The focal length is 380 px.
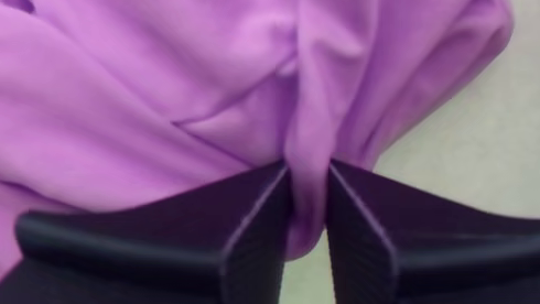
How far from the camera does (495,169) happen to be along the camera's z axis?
0.156 meters

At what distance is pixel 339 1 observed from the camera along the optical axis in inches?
3.78

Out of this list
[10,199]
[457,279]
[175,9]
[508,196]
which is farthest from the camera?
[508,196]

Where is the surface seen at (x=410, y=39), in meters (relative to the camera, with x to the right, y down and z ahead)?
(0.042, -0.033, 0.103)

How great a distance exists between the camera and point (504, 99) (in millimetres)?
141

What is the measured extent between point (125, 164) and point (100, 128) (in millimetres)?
15

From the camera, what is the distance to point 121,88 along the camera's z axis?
0.380 feet

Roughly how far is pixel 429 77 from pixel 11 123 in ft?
0.502

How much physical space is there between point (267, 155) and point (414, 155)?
0.220 feet

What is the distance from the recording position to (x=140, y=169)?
0.421 feet

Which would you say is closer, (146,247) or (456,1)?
(146,247)

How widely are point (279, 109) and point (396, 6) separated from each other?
0.048 meters

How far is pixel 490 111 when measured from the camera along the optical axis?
5.65 inches

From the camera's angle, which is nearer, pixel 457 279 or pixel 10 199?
pixel 457 279

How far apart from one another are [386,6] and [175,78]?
2.73 inches

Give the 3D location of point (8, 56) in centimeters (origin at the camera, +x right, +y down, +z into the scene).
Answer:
(-9.5, -2.8, 10.9)

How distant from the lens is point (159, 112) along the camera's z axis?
0.395 ft

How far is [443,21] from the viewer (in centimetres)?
10.1

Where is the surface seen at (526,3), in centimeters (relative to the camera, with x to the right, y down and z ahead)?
(10.7, -5.7, 12.3)

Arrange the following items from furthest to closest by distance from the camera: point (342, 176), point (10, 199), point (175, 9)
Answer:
1. point (10, 199)
2. point (175, 9)
3. point (342, 176)

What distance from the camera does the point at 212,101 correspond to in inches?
4.69

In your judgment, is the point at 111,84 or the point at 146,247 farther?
the point at 111,84

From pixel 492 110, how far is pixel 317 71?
0.306 ft
